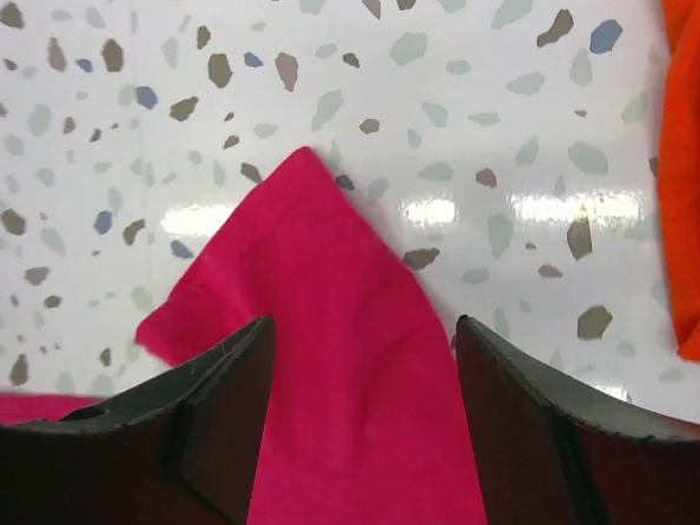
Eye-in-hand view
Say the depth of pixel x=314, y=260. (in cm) 25.5 cm
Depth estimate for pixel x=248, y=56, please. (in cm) 26.0 cm
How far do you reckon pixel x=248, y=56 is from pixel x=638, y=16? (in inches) 7.6 in
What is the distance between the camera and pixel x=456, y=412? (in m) 0.242 m
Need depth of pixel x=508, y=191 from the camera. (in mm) 231 mm
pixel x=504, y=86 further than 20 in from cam No
